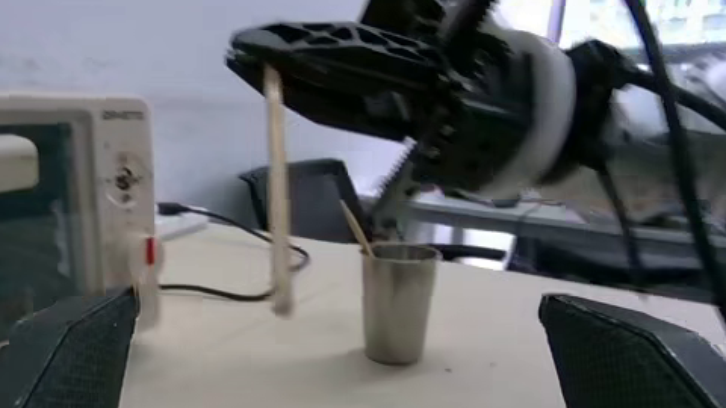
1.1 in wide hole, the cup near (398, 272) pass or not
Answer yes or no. no
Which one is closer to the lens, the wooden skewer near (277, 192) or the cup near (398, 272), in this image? wooden skewer
